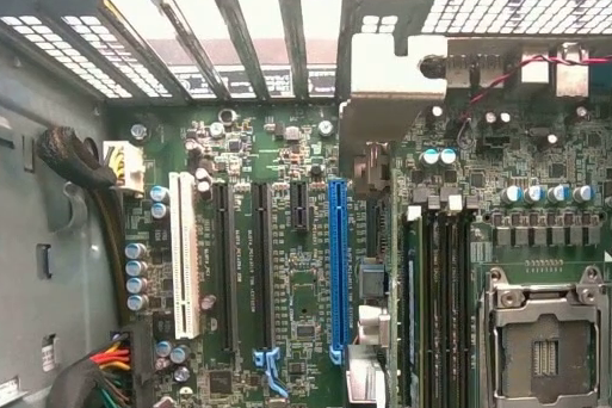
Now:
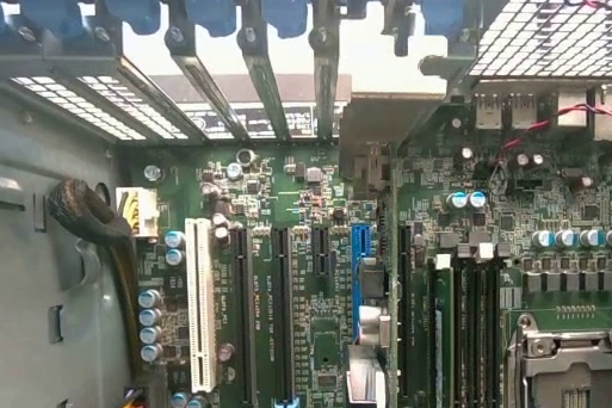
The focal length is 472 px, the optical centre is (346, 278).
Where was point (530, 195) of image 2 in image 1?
[499, 153]
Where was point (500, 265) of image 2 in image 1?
[470, 218]
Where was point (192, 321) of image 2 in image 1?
[176, 271]
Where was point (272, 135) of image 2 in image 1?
[253, 96]
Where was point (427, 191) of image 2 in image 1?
[401, 149]
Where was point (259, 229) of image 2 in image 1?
[240, 185]
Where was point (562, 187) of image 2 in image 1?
[530, 146]
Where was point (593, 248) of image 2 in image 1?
[560, 205]
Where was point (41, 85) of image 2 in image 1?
[28, 26]
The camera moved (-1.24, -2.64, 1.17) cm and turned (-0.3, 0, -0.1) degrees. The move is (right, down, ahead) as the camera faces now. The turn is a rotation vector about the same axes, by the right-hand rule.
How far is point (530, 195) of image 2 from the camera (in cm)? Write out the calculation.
Match in image 1: (499, 153)
Lens distortion: small
Corrected for the turn = (499, 153) rotated by (0.3, 0, 0.1) degrees = (499, 151)
Shift in y = 151 − 195 = -44 px
Pixels from centre = 151 − 278 = -127 px
Depth = (focal length × move down − pixels from centre × move ahead) / shift = (472 × (-2.64) − (-127) × 1.17) / (-44) = (-1246.08 − (-148.59)) / (-44) = -1097.49 / (-44) = 24.9 cm
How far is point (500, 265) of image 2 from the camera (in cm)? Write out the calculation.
Match in image 1: (470, 218)
Lens distortion: small
Corrected for the turn = (470, 218) rotated by (0.3, 0, 0.1) degrees = (470, 216)
Shift in y = 216 − 265 = -49 px
Pixels from centre = 216 − 278 = -62 px
Depth = (focal length × move down − pixels from centre × move ahead) / shift = (472 × (-2.64) − (-62) × 1.17) / (-49) = (-1246.08 − (-72.54)) / (-49) = -1173.54 / (-49) = 23.9 cm
